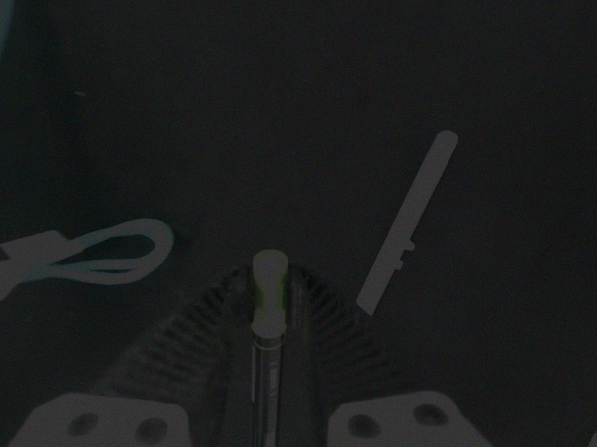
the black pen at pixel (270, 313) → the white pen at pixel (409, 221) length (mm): 137
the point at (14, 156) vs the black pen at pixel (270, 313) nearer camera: black pen at pixel (270, 313)
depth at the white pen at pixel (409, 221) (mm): 253
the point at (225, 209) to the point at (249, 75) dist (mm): 78
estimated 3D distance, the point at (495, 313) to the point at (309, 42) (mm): 198
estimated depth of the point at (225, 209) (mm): 253
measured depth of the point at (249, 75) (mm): 238
